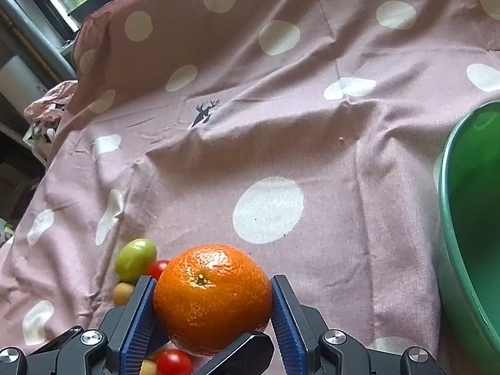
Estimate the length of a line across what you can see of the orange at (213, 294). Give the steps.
True size: about 4.3 cm
Edges: (160, 322), (262, 270)
Size in pixels = sqrt((262 - 160)^2 + (322 - 270)^2) = 114 px
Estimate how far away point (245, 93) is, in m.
0.348
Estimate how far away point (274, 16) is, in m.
0.395
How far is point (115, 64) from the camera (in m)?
0.570
